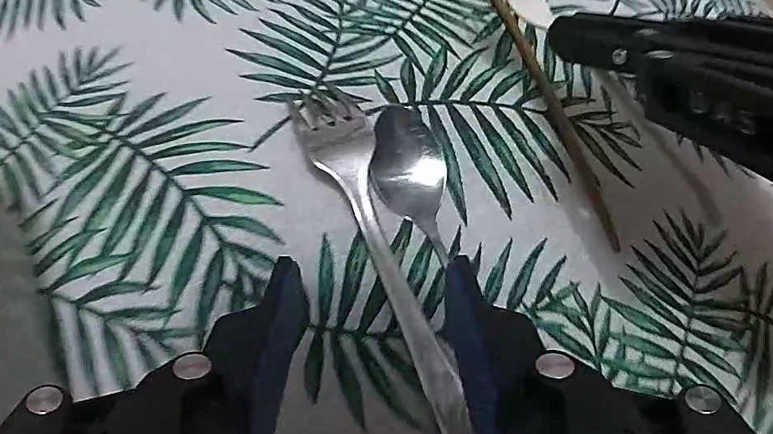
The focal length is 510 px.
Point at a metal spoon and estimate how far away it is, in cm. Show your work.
Position in the image: (409, 174)
Endpoints: (374, 186), (445, 184)
Size in pixels = √((445 - 374)² + (186 - 184)²) = 71 px
Physical size ≈ 2.7 cm
Distance from the camera = focal length · physical size / size in pixels = 510 · 2.7 / 71 = 19.4 cm
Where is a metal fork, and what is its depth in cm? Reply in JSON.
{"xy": [332, 129], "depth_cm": 19.9}
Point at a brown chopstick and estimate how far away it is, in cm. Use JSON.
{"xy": [555, 110], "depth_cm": 22.3}
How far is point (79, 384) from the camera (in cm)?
13.7
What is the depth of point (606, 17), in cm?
17.0
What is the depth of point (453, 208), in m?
0.192
